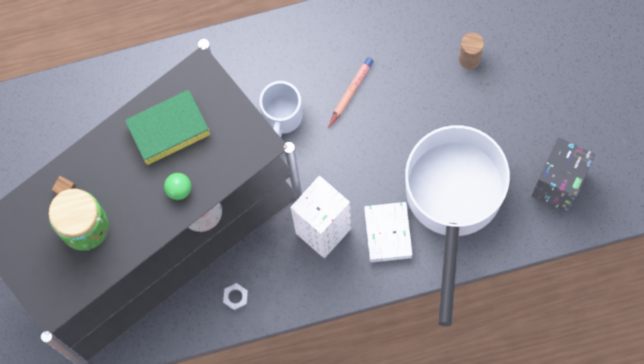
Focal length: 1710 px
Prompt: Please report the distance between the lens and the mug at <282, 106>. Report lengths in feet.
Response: roughly 9.6 feet

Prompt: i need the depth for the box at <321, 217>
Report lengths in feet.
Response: roughly 8.8 feet

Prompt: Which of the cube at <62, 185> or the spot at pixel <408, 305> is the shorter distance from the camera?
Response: the cube at <62, 185>

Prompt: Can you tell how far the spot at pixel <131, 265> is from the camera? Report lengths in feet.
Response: roughly 8.3 feet

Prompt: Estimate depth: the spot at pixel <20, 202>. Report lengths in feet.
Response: roughly 8.4 feet

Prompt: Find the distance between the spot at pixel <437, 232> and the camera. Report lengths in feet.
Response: roughly 9.4 feet

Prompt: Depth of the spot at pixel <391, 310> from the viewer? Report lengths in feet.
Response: roughly 12.2 feet

